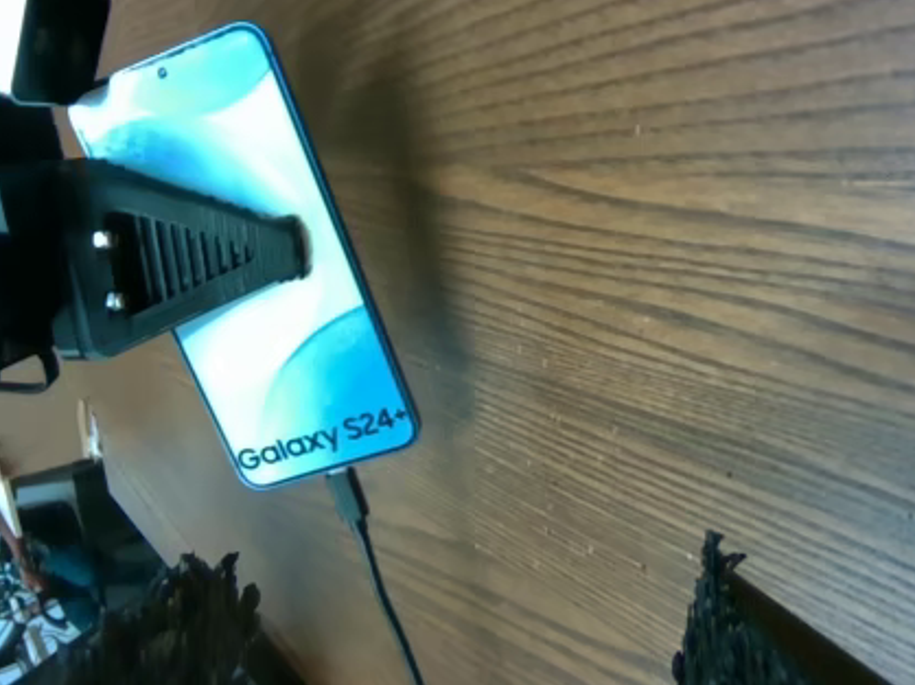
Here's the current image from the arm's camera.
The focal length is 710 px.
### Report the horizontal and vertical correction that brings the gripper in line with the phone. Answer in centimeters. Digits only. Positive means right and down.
[-9.4, -4.1]

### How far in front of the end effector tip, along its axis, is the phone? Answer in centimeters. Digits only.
17.4

